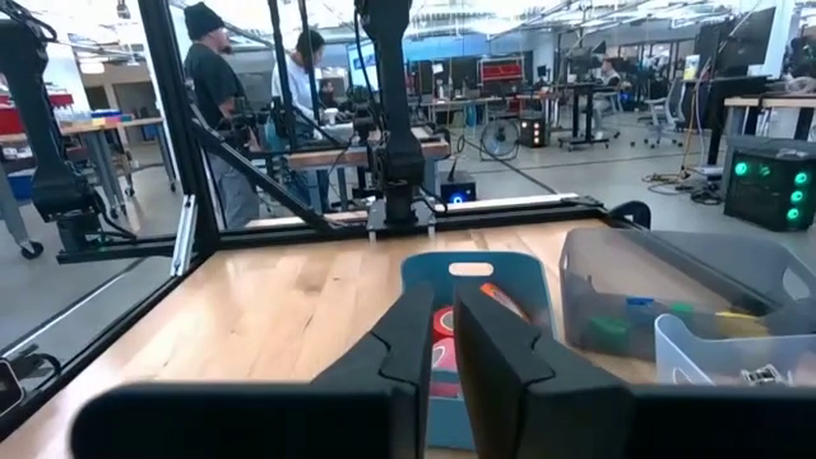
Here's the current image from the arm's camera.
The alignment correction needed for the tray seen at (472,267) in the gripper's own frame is 0.062 meters to the right and 0.146 meters down.
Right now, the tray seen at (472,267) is 0.357 meters from the gripper tips.
